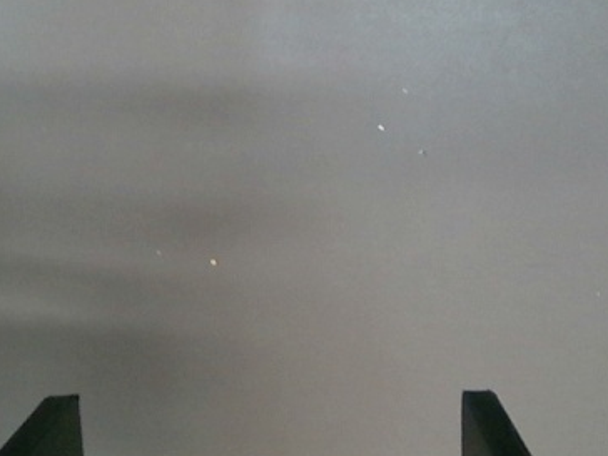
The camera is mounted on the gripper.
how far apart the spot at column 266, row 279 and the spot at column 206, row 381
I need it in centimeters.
Approx. 10.6 centimeters.

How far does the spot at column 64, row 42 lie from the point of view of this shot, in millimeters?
Approx. 491 millimeters.

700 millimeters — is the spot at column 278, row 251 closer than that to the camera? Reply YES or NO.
YES.

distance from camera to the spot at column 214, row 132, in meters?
Approx. 0.506 meters.

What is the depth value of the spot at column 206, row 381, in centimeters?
Approx. 56.6 centimeters.

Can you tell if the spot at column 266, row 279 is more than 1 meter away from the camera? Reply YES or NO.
NO.

